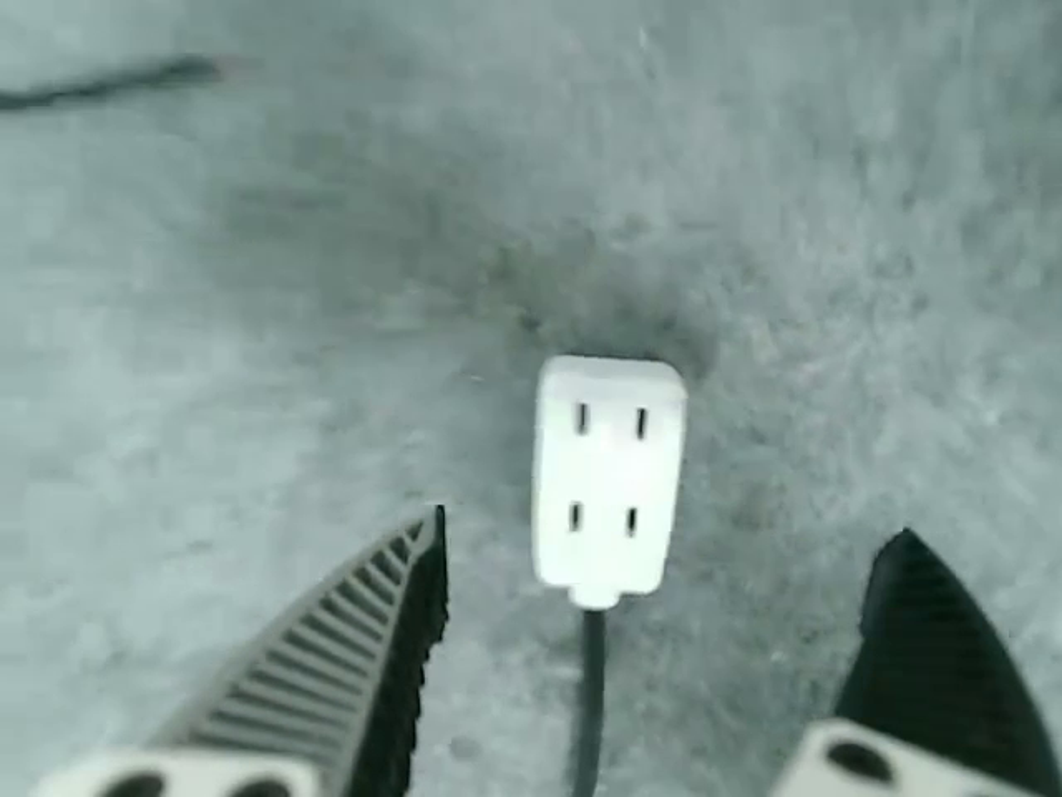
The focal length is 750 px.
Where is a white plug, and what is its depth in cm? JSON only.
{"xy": [609, 430], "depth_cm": 16.3}
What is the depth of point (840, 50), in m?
0.154
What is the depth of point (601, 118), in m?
0.164
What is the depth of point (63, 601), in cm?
22.1
